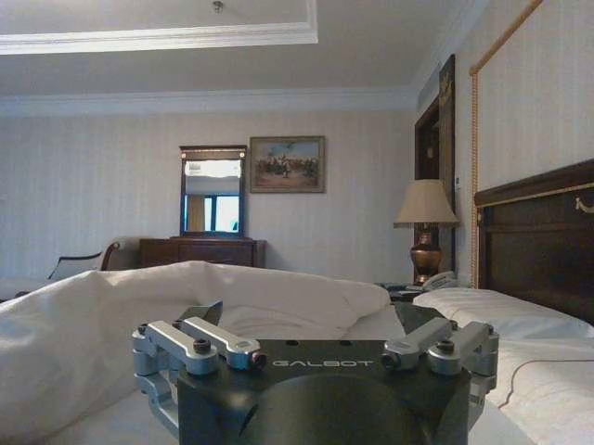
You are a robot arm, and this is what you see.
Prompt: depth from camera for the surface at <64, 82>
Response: 11.8 ft.

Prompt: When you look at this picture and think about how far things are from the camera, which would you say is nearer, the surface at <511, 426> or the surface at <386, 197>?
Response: The surface at <511, 426>.

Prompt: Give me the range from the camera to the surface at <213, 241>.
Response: 11.0 ft.

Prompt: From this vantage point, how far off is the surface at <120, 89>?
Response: 12.4 ft.

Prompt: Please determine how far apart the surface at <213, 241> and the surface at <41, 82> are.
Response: 8.0 ft.

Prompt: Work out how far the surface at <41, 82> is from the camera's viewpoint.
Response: 12.0 ft.

